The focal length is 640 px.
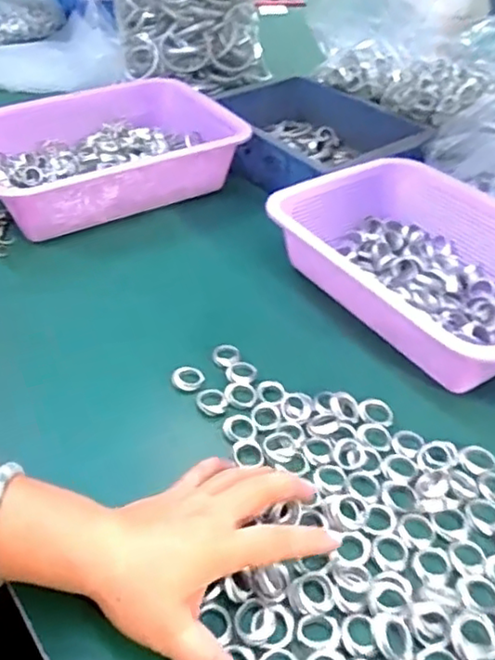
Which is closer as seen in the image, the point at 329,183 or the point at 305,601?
the point at 305,601

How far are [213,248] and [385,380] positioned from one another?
0.763ft

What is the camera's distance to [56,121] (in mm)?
768

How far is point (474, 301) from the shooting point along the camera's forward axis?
0.588 metres

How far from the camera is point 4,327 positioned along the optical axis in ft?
1.848

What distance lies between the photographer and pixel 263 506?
0.401 meters

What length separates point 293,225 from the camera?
590mm

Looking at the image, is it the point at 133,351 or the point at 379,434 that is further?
the point at 133,351

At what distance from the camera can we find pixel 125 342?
21.97 inches

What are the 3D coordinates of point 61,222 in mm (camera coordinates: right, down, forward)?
(-201, -117, 663)

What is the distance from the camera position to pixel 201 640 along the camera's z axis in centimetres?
34.7

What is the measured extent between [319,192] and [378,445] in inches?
10.55

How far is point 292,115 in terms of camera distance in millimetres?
854

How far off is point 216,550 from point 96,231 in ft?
1.349

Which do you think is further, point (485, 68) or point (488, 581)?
point (485, 68)

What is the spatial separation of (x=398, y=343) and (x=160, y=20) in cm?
56.8

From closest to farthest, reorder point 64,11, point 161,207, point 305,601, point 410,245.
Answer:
point 305,601
point 410,245
point 161,207
point 64,11

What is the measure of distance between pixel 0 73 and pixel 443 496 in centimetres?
89.7

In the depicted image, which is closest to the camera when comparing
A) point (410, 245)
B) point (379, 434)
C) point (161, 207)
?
point (379, 434)

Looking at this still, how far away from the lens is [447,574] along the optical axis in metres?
0.407

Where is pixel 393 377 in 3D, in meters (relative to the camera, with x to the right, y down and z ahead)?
(0.117, 0.037, 0.540)

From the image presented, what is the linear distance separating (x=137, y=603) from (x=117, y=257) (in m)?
0.376

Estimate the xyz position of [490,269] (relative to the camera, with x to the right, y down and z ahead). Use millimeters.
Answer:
(226, -59, 621)
